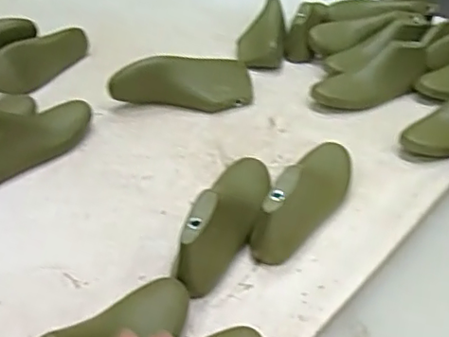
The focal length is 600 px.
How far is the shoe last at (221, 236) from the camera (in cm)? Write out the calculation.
Opposite edges: (250, 157), (190, 296)
True size ≈ 18.8 cm
Size in the image = √((250 − 190)² + (296 − 157)²) = 151 px
Distance = focal length × true size / size in the image = 600 × 18.8 / 151 = 74.7 cm
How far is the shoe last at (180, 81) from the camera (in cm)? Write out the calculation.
Opposite edges: (108, 80), (252, 89)
True size ≈ 24.1 cm
Size in the image = √((252 − 108)² + (89 − 80)²) = 144 px
Distance = focal length × true size / size in the image = 600 × 24.1 / 144 = 100.4 cm
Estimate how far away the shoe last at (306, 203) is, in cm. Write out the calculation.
Opposite edges: (348, 152), (251, 253)
True size ≈ 18.3 cm
Size in the image = √((348 − 251)² + (253 − 152)²) = 140 px
Distance = focal length × true size / size in the image = 600 × 18.3 / 140 = 78.4 cm
